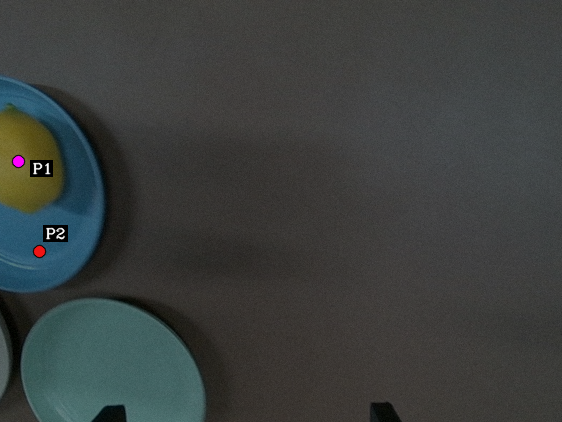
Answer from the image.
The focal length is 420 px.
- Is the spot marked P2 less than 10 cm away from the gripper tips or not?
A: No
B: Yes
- A
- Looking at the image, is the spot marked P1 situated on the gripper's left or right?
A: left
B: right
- A
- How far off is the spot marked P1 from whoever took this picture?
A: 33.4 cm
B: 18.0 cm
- A
